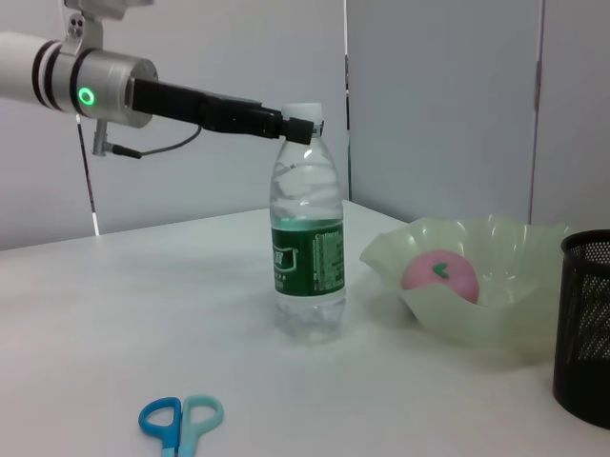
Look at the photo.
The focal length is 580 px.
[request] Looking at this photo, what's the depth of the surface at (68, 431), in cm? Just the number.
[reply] 37.1
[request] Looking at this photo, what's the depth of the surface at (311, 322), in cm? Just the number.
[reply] 48.3
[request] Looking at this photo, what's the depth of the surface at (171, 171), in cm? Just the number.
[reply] 83.9
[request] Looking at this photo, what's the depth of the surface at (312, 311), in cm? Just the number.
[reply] 47.4
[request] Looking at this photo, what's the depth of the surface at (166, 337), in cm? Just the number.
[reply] 49.2
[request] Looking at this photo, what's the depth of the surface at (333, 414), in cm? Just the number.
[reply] 37.6
